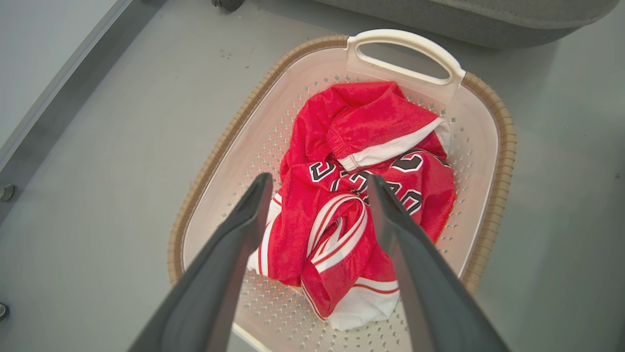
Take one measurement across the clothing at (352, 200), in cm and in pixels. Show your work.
Physical size ≈ 22.7 cm
Opposite edges: (301, 286), (411, 104)
Apparent size = √((411 - 301)² + (286 - 104)²) = 213 px
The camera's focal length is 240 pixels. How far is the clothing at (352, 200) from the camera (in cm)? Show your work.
Distance from the camera = focal length × physical size / apparent size = 240 × 22.7 / 213 = 25.6 cm
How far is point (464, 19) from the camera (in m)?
0.292
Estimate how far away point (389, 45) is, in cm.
40.6
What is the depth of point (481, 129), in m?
0.217
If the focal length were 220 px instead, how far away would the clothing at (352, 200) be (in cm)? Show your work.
Distance from the camera = focal length × physical size / apparent size = 220 × 22.7 / 213 = 23.4 cm
